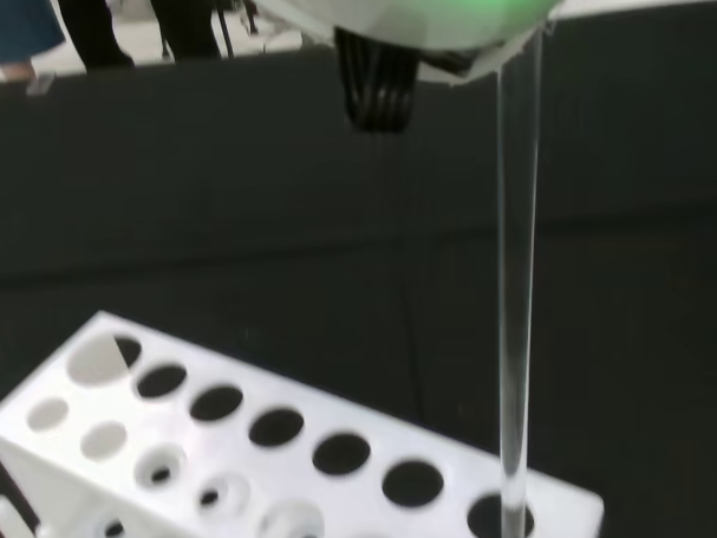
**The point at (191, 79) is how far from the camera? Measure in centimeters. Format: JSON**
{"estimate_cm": 73.2}

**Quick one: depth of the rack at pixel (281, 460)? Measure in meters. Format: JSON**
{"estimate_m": 0.263}

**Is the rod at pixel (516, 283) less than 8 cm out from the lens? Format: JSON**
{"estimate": false}

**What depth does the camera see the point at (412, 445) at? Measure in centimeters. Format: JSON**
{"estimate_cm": 26.1}

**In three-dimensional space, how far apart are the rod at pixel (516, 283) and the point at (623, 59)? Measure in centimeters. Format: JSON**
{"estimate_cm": 56.2}

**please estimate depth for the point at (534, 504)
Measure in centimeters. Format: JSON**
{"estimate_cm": 23.8}

